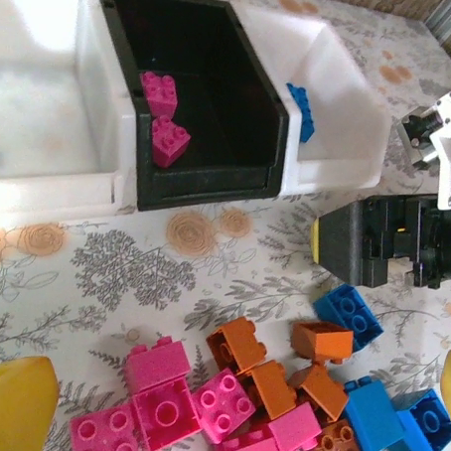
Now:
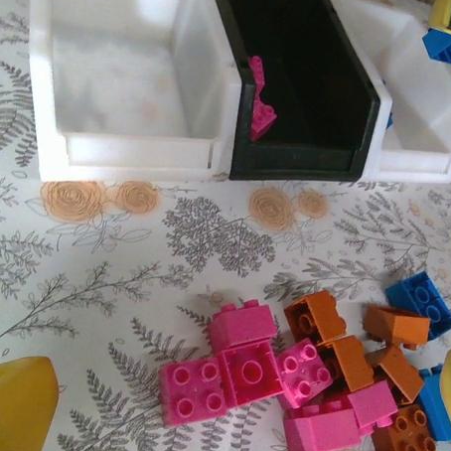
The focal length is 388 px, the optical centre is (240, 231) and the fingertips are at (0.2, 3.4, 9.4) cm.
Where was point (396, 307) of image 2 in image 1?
[324, 320]
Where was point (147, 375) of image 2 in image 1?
[56, 431]
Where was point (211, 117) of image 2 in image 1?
[112, 149]
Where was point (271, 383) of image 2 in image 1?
[189, 422]
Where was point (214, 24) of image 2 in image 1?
[104, 52]
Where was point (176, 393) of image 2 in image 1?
[83, 449]
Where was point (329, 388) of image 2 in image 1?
[252, 417]
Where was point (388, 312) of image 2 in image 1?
[311, 329]
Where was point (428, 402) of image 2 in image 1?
[354, 416]
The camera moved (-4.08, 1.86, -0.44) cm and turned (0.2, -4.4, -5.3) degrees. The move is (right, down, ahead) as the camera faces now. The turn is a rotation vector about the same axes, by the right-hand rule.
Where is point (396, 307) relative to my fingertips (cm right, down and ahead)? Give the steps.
Same point in image 1: (324, 320)
Lens distortion: small
Without the rotation = (324, 320) rotated by (-0.2, 4.4, 5.3) degrees = (347, 332)
Disparity in x = 347 - 396 = -49 px
Pixels from centre = 347 - 240 = 107 px
Depth = (focal length * move right - pixels from centre * move ahead) / disparity = (388 * (-4.08) - 107 * (-0.44)) / (-49) = (-1583.04 - (-47.08)) / (-49) = -1535.96 / (-49) = 31.3 cm
Right of the camera = (x - centre x) * depth / focal length = (396 - 240) * 31.3 / 388 = 12.6 cm
Down from the camera = (y - centre y) * depth / focal length = (307 - 231) * 31.3 / 388 = 6.1 cm
Offset = (right, down, depth) - fingertips = (12.6, 6.1, 31.3) - (0.2, 3.4, 9.4) = (12.4, 2.7, 21.9) cm
Between the fingers? no
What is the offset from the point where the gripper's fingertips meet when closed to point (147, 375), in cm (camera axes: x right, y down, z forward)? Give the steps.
Same point in image 1: (56, 431)
Lens distortion: small
Without the rotation = (56, 431) rotated by (-0.2, 4.4, 5.3) degrees = (74, 410)
Disparity in x = 74 - 147 = -73 px
Pixels from centre = 74 - 240 = -166 px
Depth = (focal length * move right - pixels from centre * move ahead) / disparity = (388 * (-4.08) - (-166) * (-0.44)) / (-73) = (-1583.04 - 73.04) / (-73) = -1656.08 / (-73) = 22.7 cm
Right of the camera = (x - centre x) * depth / focal length = (147 - 240) * 22.7 / 388 = -5.4 cm
Down from the camera = (y - centre y) * depth / focal length = (375 - 231) * 22.7 / 388 = 8.4 cm
Offset = (right, down, depth) - fingertips = (-5.4, 8.4, 22.7) - (0.2, 3.4, 9.4) = (-5.6, 5.0, 13.3) cm
Between the fingers? no
